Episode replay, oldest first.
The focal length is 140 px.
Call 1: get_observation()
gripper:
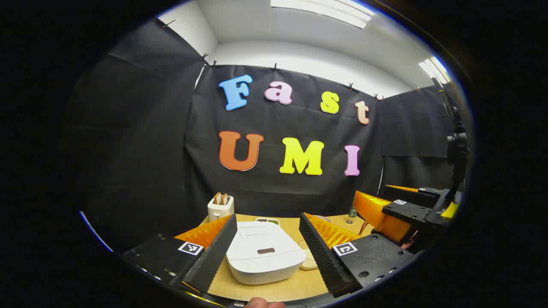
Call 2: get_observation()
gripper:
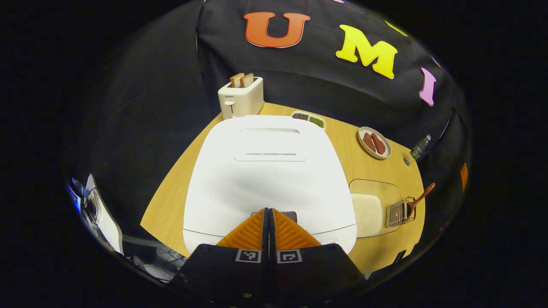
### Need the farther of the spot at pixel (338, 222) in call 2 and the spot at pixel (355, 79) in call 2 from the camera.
The spot at pixel (355, 79) in call 2

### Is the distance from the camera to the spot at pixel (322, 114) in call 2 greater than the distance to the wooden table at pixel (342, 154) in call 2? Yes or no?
Yes

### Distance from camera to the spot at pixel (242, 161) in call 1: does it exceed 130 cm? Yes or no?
No

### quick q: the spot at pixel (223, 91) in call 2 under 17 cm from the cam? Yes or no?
No

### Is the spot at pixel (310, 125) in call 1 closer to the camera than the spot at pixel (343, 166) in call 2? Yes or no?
No

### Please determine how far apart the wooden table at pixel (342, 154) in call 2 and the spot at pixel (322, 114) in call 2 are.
31.9 cm

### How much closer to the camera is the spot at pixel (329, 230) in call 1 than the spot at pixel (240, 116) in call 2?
32.5 cm

